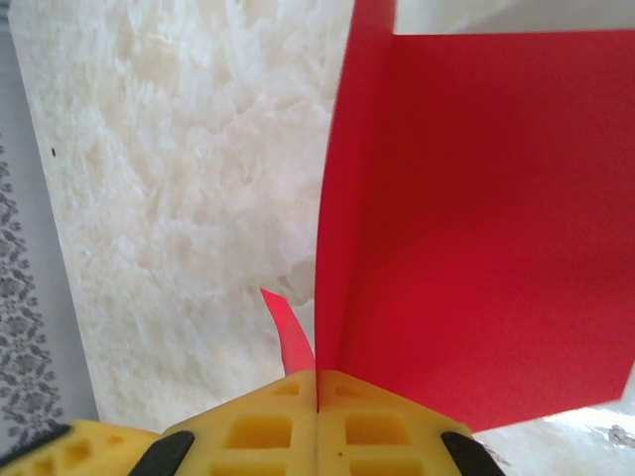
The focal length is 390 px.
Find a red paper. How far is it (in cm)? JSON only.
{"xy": [474, 278], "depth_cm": 15.5}
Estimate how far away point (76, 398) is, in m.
0.605
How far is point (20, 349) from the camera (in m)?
0.560
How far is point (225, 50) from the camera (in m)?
0.245
